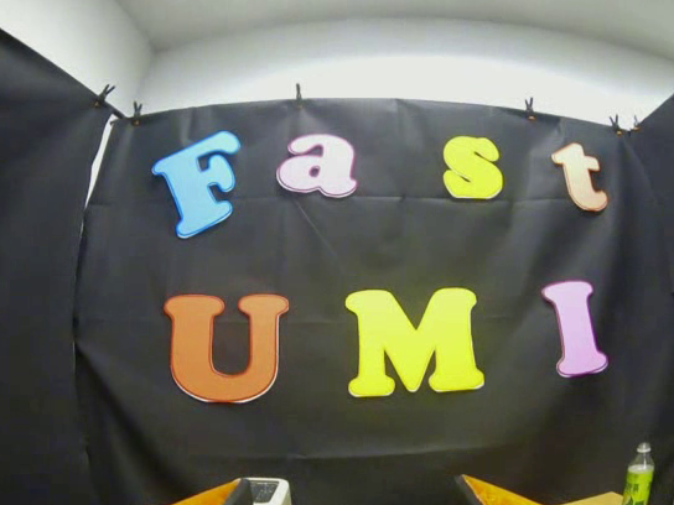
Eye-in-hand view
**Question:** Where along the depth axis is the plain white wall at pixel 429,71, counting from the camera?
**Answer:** Roughly 178.9 cm.

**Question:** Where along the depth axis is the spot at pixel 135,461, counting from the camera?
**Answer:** Roughly 78.0 cm.

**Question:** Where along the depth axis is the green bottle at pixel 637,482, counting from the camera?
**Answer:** Roughly 47.3 cm.

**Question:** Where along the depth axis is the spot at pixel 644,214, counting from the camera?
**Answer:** Roughly 101.5 cm.

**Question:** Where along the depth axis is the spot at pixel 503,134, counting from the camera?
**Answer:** Roughly 120.4 cm.

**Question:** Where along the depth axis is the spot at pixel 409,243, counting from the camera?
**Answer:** Roughly 102.4 cm.

